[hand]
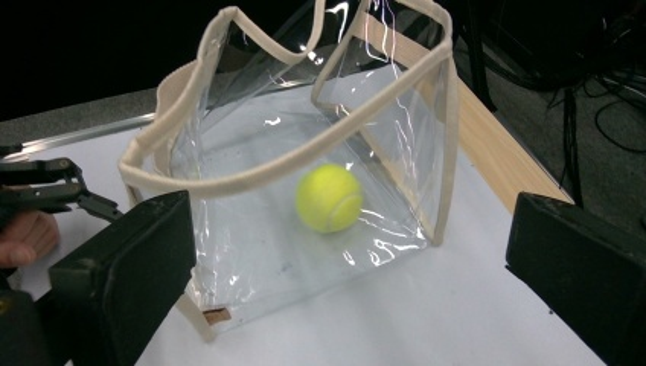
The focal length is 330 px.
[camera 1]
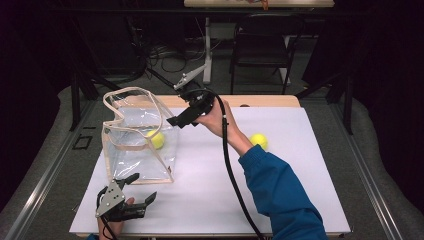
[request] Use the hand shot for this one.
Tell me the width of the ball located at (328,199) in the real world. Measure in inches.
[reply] 2.8
